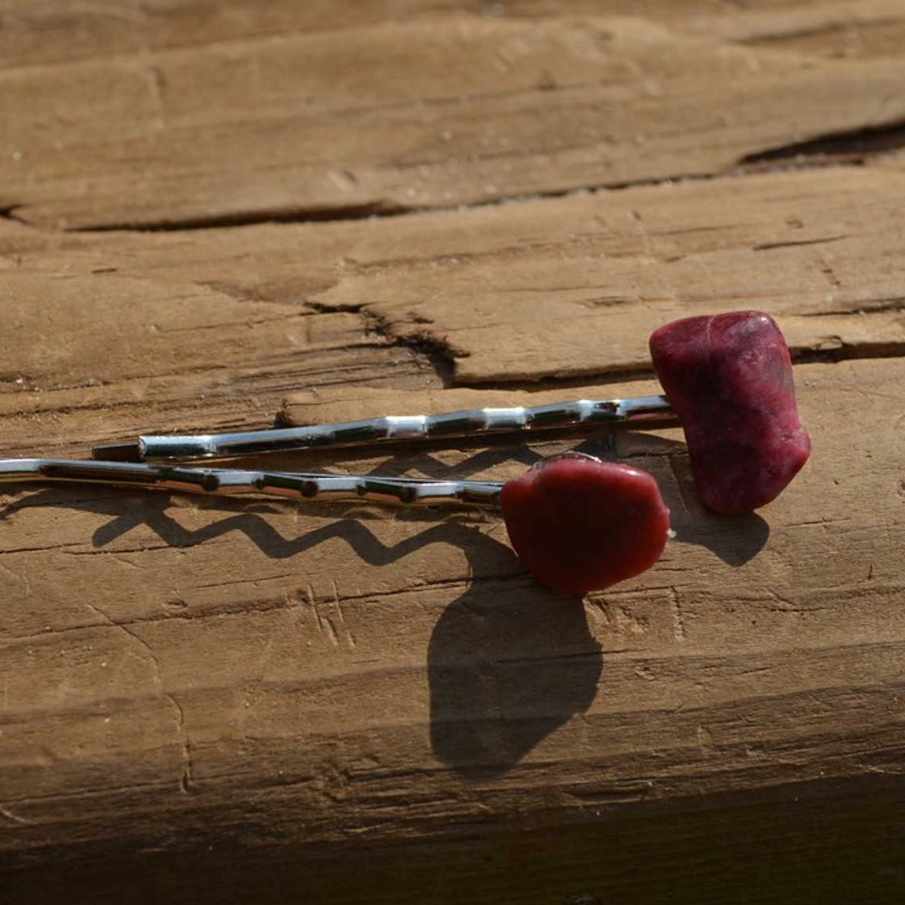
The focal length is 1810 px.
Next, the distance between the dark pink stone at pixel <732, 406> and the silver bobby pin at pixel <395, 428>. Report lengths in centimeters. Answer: 2.6 cm
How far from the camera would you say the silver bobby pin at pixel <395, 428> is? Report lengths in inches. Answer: 5.6 in
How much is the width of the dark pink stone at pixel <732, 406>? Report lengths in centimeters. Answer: 0.9 cm
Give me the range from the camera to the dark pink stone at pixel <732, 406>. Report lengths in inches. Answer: 5.5 in
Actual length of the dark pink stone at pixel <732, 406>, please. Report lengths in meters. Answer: 0.015 m
